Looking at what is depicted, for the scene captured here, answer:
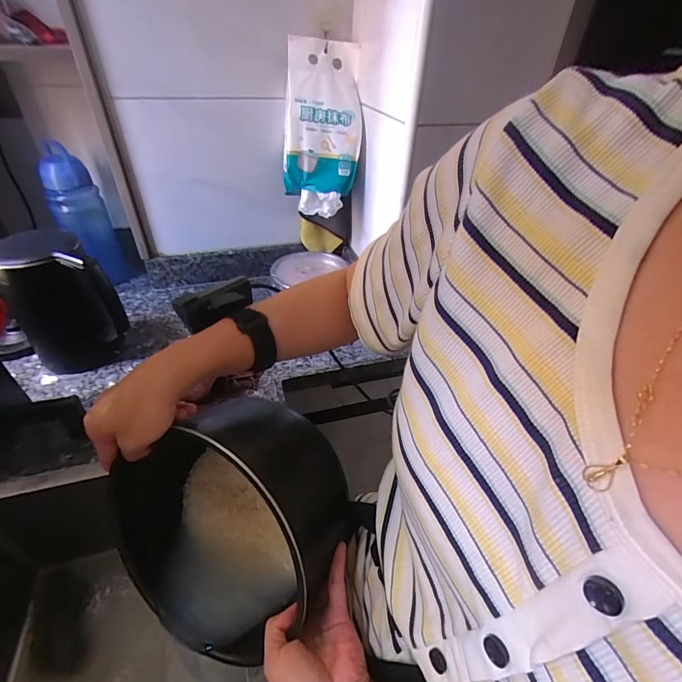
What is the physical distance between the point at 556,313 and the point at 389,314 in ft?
0.497

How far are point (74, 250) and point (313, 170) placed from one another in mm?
448

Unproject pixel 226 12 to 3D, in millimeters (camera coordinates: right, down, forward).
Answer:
(-175, -502, 577)

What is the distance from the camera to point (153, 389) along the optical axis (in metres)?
0.313

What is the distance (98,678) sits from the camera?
524 millimetres

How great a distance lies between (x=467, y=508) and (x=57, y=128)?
109.3cm

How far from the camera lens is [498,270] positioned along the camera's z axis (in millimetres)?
184

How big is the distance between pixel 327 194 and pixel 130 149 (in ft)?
1.378

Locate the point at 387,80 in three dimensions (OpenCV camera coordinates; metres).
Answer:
(0.095, -0.529, 0.765)

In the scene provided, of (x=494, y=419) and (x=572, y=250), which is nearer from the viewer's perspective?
(x=572, y=250)

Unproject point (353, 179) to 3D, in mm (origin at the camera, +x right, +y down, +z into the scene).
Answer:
(25, -335, 783)

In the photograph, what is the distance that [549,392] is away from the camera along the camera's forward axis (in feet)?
0.533

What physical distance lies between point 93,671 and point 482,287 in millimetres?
727

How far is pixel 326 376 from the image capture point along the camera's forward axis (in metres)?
0.733

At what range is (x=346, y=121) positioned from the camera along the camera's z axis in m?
0.725

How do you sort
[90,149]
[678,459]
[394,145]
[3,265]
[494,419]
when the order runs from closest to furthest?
[678,459] < [494,419] < [3,265] < [394,145] < [90,149]

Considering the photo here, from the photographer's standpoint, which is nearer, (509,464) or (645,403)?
(645,403)

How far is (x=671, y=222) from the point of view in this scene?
136 millimetres

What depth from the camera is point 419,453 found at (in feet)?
0.709

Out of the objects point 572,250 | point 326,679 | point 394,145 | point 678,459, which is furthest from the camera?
point 394,145

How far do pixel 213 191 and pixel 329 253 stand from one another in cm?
30.9

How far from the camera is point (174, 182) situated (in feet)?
2.794

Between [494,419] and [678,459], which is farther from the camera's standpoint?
[494,419]
